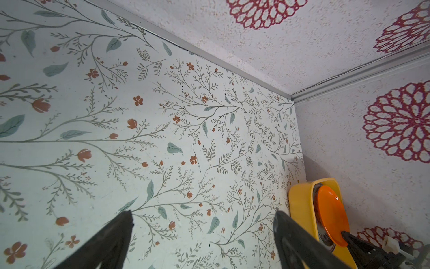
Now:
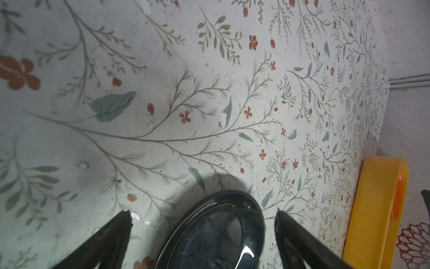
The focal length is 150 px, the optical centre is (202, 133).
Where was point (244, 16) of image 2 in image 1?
out of view
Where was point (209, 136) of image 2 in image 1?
out of view
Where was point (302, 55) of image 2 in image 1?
[128, 188]
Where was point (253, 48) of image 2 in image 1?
[18, 256]
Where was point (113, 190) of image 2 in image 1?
out of view
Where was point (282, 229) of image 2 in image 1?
on the gripper
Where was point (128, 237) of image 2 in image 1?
on the gripper
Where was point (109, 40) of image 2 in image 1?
out of view
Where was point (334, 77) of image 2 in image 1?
[200, 161]
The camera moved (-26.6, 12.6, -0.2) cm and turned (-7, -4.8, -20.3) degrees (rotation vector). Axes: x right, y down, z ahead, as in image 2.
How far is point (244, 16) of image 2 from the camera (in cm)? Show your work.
Same point in image 1: out of view, so can't triangulate
Depth by eye ≈ 17.2 cm
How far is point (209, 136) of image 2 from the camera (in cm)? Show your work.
Same point in image 1: out of view, so can't triangulate
Depth by eye ≈ 16.0 cm
